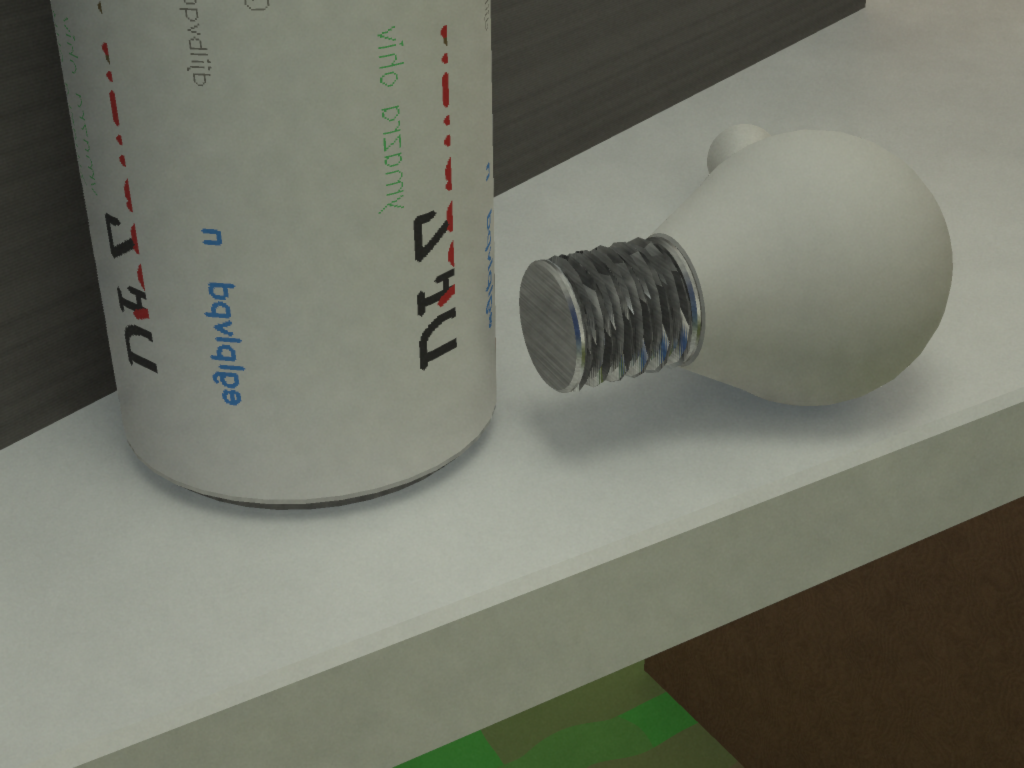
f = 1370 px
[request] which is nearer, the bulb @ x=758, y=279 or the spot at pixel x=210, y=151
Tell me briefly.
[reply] The spot at pixel x=210, y=151.
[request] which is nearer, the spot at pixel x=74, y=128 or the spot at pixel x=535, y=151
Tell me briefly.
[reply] The spot at pixel x=74, y=128.
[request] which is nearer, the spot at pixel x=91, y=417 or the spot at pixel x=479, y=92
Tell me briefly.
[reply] The spot at pixel x=479, y=92.
